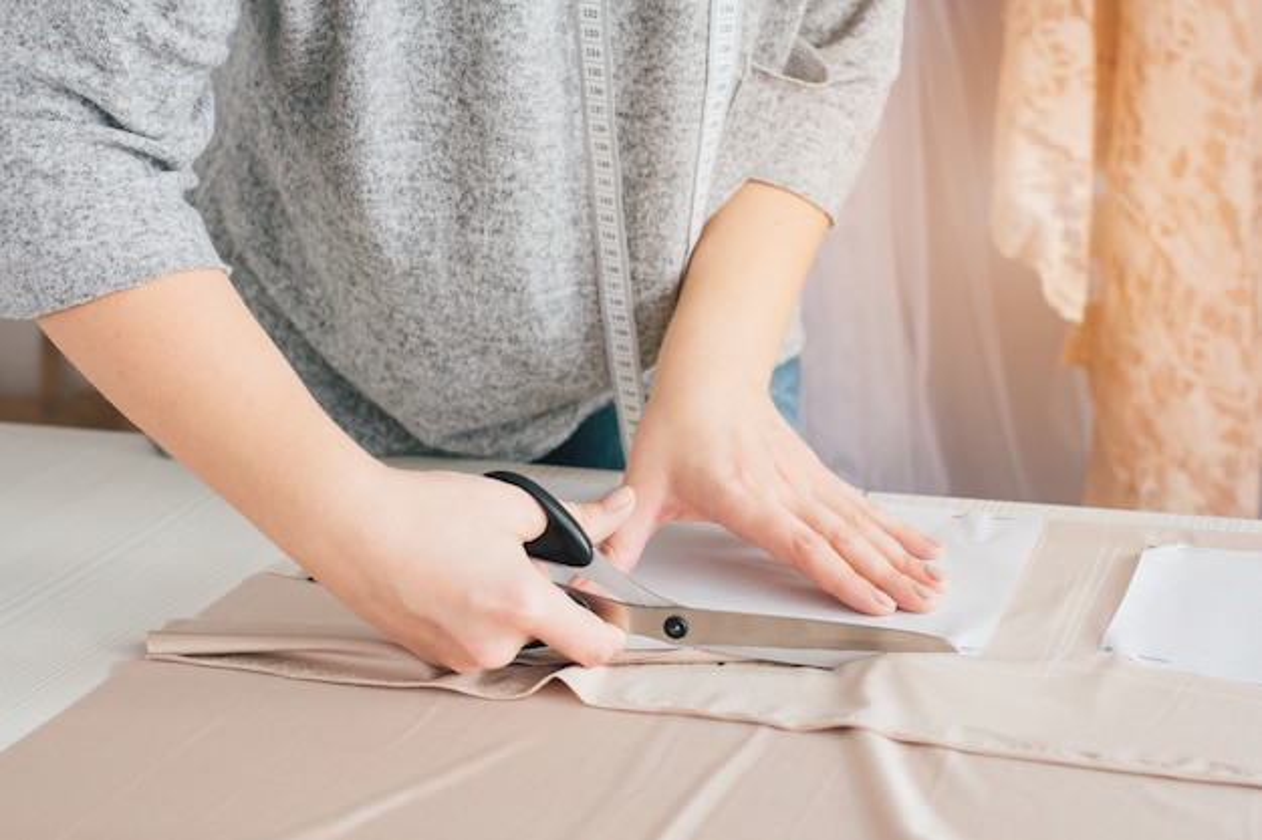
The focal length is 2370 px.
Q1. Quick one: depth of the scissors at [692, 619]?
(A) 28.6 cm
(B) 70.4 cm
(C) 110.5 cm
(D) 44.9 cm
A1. C

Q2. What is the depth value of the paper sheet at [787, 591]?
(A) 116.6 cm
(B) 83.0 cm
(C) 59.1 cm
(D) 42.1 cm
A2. A

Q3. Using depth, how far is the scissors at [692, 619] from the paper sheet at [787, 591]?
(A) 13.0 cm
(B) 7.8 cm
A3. B

